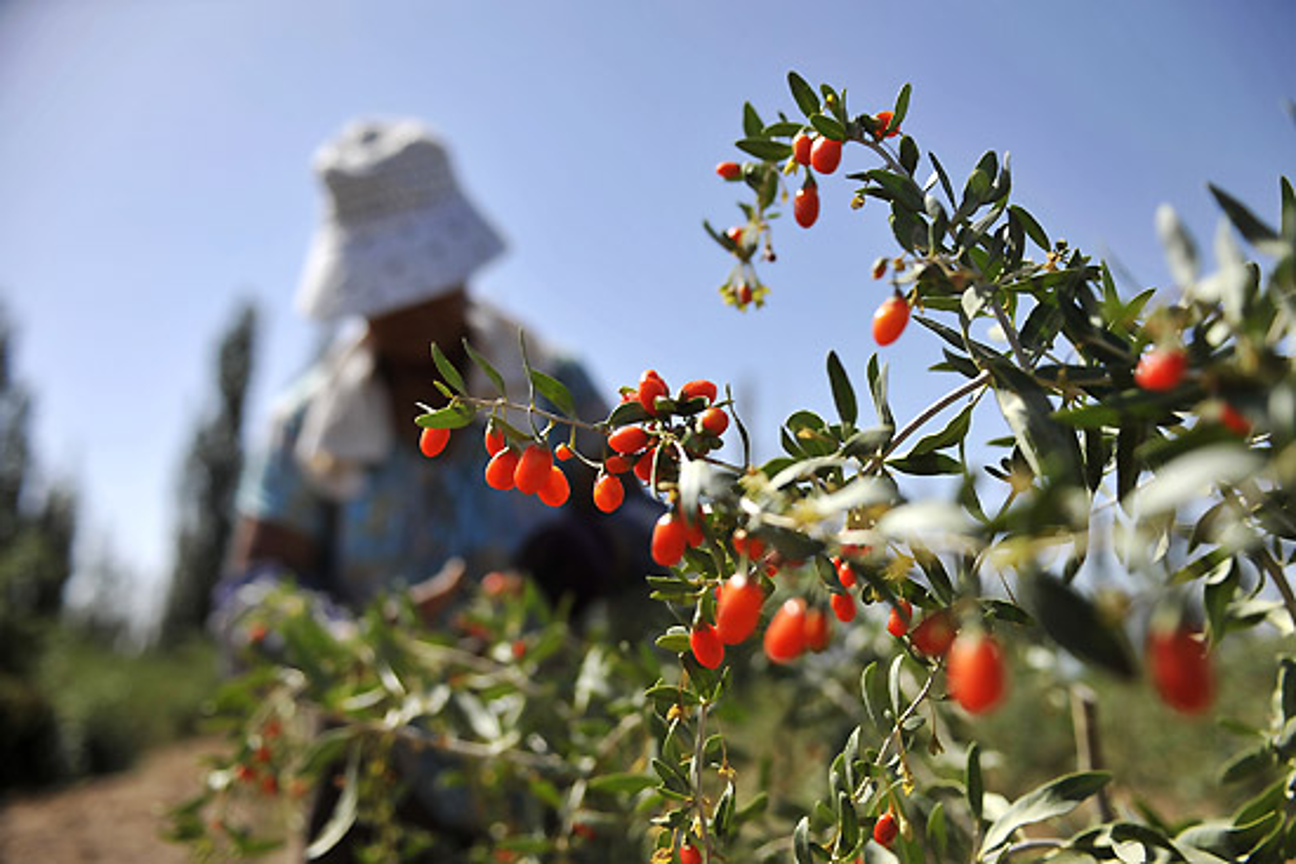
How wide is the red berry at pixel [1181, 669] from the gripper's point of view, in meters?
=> 0.013 m
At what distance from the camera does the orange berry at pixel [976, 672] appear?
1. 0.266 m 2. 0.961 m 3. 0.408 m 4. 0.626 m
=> 1
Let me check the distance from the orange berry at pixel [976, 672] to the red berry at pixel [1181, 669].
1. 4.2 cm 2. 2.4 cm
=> 1
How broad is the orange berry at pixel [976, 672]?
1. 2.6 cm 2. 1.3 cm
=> 2
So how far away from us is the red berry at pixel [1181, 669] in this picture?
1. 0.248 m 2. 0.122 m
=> 1
